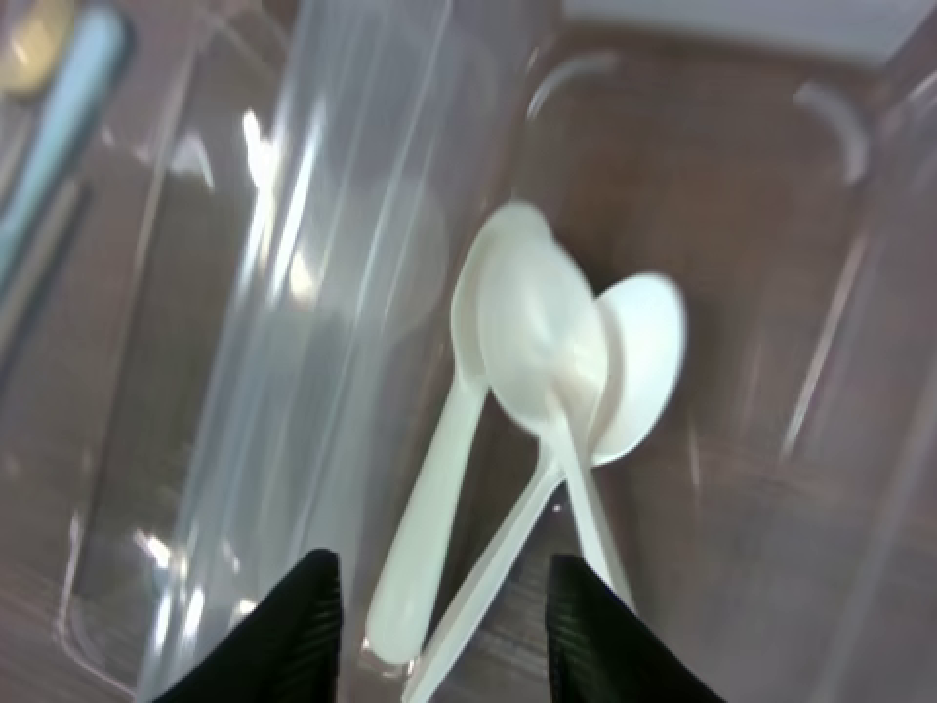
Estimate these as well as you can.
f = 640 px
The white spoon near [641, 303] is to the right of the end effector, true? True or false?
True
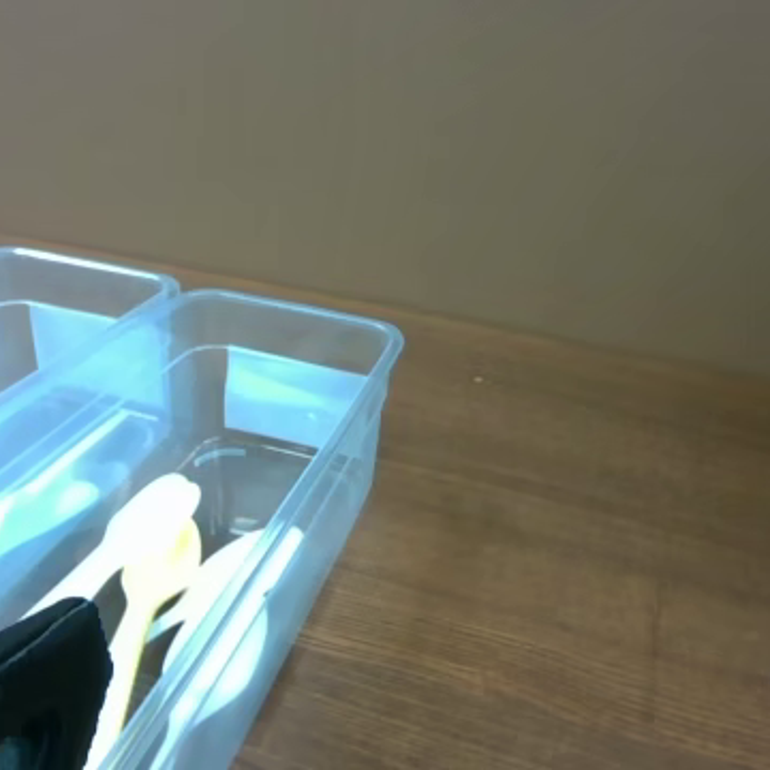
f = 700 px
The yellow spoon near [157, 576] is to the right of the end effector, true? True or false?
False
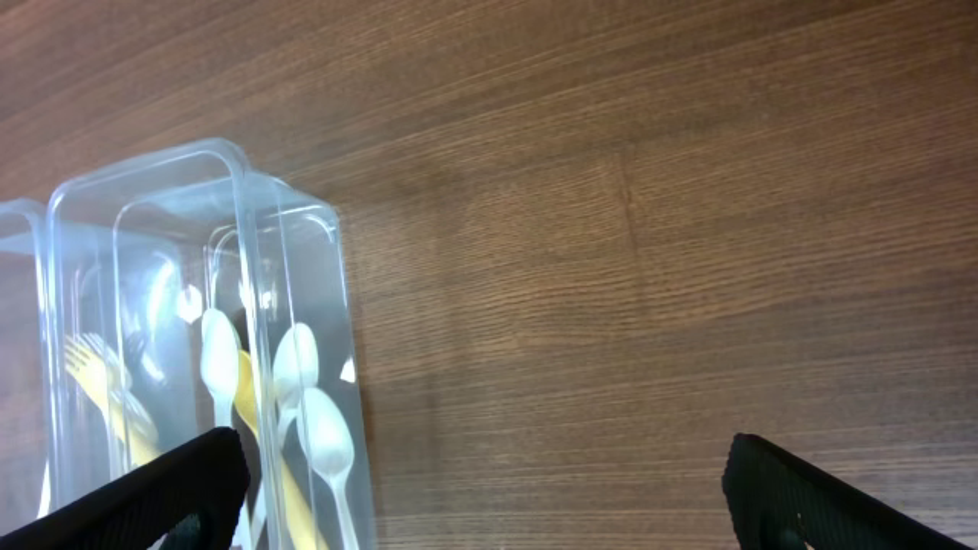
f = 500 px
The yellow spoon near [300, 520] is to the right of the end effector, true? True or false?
False
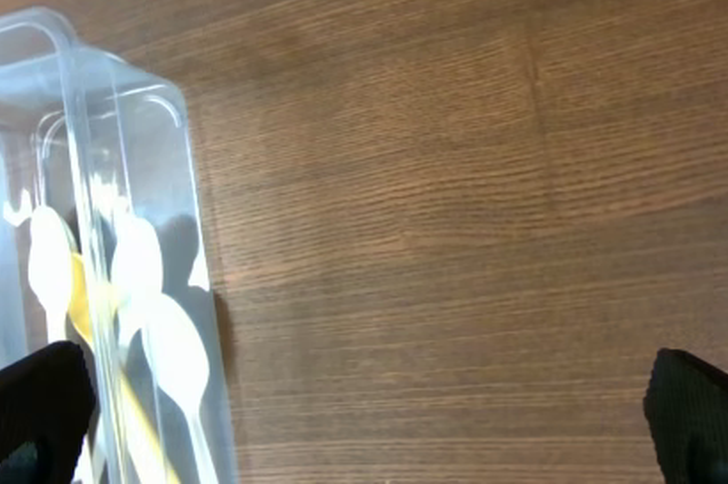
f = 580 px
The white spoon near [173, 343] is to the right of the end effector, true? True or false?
False
